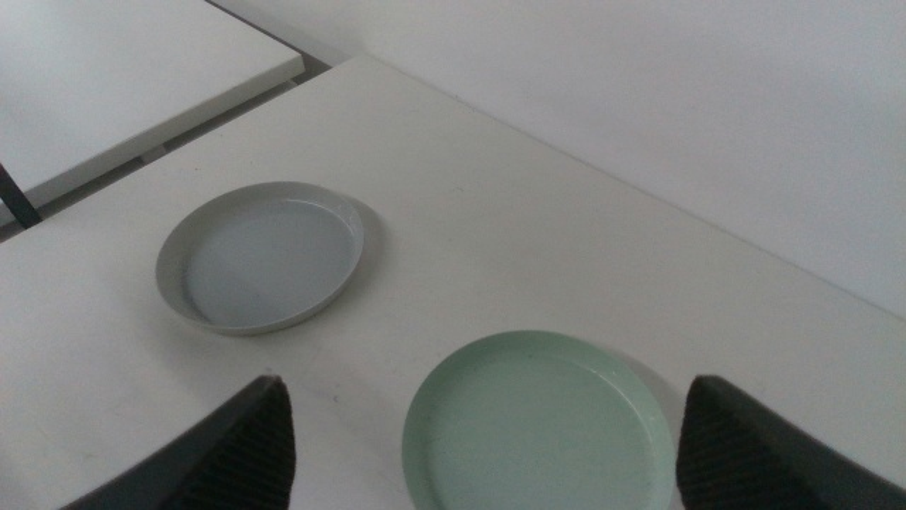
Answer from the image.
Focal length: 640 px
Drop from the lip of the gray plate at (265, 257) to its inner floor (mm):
15
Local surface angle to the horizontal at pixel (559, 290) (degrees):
0
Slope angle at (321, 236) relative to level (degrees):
1
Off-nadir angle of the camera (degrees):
43
